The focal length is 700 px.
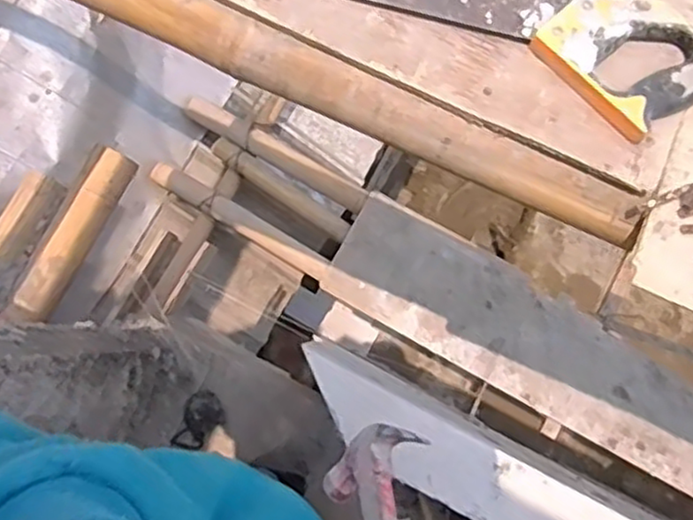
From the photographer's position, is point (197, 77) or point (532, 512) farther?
point (197, 77)

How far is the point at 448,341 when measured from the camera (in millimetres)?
2417

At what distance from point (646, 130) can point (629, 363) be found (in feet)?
6.595

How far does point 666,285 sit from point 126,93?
215.6 cm

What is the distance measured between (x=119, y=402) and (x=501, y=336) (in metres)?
1.598

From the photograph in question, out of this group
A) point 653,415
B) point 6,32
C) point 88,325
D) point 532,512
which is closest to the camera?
point 532,512

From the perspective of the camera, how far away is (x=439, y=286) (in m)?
2.477

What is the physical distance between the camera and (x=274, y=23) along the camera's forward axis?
0.564 metres

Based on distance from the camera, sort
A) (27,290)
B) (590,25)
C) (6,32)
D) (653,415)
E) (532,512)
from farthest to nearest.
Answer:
(653,415), (6,32), (27,290), (532,512), (590,25)

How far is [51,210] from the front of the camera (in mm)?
1576

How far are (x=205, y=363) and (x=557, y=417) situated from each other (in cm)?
144.0

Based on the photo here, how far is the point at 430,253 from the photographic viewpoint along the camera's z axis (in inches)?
96.46

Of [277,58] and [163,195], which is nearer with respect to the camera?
[277,58]

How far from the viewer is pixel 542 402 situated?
7.753 ft

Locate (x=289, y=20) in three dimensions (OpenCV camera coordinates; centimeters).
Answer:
(-4.7, -19.7, 56.5)

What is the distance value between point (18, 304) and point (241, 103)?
125.7 centimetres

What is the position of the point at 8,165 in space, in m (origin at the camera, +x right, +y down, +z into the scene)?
(-1.009, -0.284, 2.095)

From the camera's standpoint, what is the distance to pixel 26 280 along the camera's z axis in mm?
1534

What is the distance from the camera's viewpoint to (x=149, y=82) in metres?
2.462

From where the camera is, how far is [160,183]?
2.449 metres

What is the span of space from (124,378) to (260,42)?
0.646m

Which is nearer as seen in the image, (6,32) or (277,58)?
(277,58)

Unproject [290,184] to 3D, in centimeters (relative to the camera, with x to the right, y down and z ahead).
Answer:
(-20.7, -28.3, 259.1)
